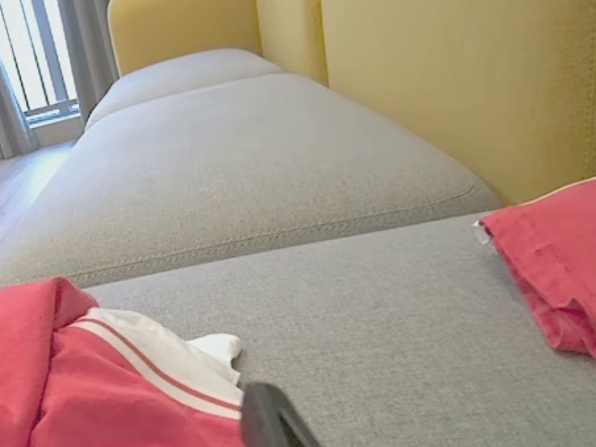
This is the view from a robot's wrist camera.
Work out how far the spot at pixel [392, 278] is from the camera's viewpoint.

41.2 cm

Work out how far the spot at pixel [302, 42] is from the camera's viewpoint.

181.3 cm

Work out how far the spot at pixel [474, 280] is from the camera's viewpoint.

39.6 cm

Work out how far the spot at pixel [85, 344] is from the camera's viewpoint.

25.1 cm

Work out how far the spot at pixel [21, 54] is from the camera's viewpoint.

367.2 cm

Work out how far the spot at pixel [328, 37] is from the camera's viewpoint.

162.0 cm

